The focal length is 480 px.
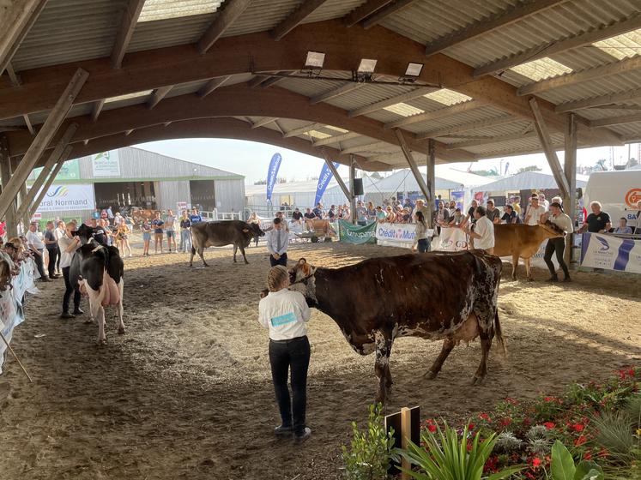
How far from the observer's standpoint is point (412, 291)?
4.98 m

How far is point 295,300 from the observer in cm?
412

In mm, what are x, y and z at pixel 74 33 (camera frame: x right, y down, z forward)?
(-3579, -3012, 7047)

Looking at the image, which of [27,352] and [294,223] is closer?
[27,352]

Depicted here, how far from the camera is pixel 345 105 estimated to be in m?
16.5

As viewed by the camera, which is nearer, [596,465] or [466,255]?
[596,465]

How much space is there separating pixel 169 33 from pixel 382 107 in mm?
7736

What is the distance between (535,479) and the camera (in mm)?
2652

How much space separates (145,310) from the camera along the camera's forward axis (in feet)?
32.1

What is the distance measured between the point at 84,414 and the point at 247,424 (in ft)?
5.71

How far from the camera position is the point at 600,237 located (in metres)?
11.8

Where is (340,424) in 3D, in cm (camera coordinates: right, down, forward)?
(18, 167, 437)

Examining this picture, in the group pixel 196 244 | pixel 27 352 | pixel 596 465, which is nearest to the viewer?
pixel 596 465

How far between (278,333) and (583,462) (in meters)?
2.35

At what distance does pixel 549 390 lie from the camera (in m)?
4.85

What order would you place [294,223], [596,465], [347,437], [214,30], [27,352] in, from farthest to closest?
[294,223] > [214,30] > [27,352] > [347,437] > [596,465]

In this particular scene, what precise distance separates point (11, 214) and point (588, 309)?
1369 cm

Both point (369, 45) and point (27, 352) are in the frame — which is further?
point (369, 45)

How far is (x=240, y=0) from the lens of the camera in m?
7.21

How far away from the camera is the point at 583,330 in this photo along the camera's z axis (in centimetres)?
711

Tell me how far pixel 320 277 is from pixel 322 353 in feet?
6.82

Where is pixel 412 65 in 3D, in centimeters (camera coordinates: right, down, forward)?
(209, -398, 1104)

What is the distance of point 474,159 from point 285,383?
1862cm
